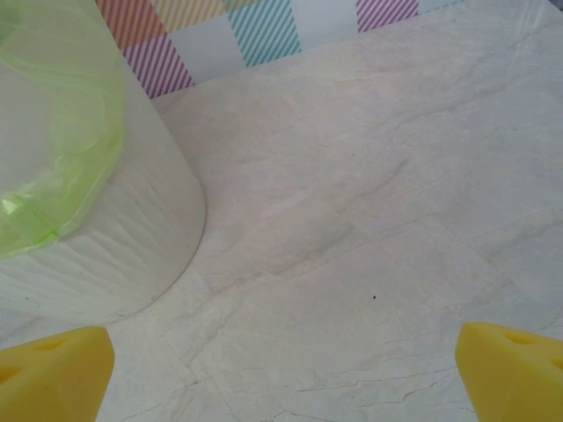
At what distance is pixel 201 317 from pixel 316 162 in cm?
20.7

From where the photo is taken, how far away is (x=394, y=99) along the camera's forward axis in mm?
411

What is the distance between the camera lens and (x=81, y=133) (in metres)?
0.203

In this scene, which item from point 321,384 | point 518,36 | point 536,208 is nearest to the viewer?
point 321,384

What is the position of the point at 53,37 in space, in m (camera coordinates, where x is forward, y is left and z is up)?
(0.177, 0.116, 0.091)

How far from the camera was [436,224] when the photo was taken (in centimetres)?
31.8

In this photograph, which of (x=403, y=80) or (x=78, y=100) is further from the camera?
(x=403, y=80)

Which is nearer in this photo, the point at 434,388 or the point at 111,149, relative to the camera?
the point at 111,149

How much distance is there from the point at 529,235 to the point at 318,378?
8.47 inches

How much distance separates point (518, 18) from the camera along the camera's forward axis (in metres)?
0.427

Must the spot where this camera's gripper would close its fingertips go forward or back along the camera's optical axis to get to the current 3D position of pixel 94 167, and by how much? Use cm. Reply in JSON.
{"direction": "forward", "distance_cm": 12.5}

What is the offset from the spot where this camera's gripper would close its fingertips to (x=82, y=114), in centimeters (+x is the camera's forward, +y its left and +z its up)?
(10.7, 11.5, 9.2)

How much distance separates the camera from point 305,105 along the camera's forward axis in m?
0.447

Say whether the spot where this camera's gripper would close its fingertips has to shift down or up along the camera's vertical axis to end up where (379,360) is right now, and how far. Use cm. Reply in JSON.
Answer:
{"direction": "down", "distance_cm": 8.3}

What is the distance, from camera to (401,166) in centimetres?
36.1

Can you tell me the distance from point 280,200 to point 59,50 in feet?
0.792

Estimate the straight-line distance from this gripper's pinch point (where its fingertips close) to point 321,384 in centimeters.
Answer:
21.2

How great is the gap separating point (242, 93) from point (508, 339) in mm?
471

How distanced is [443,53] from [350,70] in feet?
0.380

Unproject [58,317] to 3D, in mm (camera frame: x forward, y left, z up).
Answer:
(320, 205, -99)

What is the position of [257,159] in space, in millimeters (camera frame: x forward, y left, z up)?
(419, 24, 64)

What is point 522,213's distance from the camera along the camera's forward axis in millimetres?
304

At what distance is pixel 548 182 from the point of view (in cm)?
31.1

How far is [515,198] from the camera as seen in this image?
312 millimetres

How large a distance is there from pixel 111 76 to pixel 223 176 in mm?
211

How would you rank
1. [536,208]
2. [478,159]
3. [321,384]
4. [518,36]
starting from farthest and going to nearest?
1. [518,36]
2. [478,159]
3. [536,208]
4. [321,384]
